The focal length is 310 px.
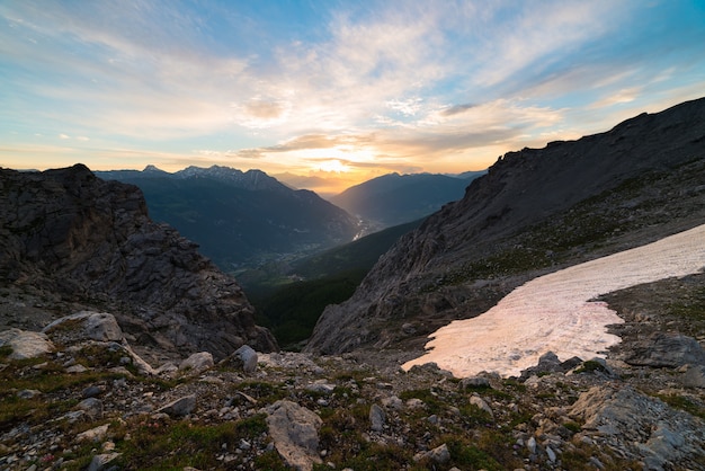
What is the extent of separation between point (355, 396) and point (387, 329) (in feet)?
114

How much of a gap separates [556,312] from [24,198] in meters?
82.4

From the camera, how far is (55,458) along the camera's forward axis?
995 centimetres

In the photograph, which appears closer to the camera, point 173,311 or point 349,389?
point 349,389

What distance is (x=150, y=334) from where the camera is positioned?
134 feet

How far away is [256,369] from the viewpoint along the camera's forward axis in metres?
18.7

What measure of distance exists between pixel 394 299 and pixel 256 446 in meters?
50.5

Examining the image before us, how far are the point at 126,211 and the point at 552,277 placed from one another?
276 feet

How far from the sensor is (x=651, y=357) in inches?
758

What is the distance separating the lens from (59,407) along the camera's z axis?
12.8 m

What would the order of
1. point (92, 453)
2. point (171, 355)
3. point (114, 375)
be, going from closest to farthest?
point (92, 453) < point (114, 375) < point (171, 355)

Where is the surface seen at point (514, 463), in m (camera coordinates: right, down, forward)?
(5.62, 7.93, 10.88)

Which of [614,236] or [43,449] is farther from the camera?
[614,236]

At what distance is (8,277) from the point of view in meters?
33.2

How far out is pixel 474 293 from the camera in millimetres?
48812

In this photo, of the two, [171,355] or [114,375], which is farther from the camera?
[171,355]

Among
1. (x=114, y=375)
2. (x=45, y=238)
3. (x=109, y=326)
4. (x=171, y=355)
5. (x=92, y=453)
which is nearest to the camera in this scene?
(x=92, y=453)

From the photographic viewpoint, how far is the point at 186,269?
6762 centimetres

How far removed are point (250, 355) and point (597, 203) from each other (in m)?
83.6

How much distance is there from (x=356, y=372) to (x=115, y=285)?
5801cm

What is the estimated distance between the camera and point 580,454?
11.0m

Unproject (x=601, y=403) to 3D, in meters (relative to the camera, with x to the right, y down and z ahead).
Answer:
(10.65, 7.19, 13.36)

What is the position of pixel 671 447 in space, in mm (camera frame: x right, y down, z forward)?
(11386, 7571, 11156)
